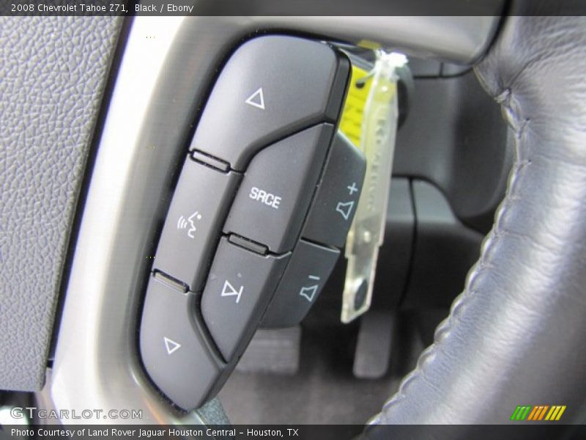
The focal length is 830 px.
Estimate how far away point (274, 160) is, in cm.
15.7
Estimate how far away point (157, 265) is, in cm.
16.9
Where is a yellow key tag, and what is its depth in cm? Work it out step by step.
Position in the image: (375, 174)
Opposite edges: (353, 319), (379, 50)
Span in pixels = √((379 − 353)² + (319 − 50)²) = 270 px
True span ≈ 7.9 cm
Distance = focal length × true span / span in pixels = 830 × 7.9 / 270 = 24.3 cm
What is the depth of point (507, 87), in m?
0.154
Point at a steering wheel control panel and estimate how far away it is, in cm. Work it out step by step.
Position in the image: (250, 215)
Opposite edges: (180, 405), (318, 42)
Span in pixels = √((318 − 180)² + (405 − 42)²) = 388 px
True span ≈ 7.6 cm
Distance = focal length × true span / span in pixels = 830 × 7.6 / 388 = 16.3 cm
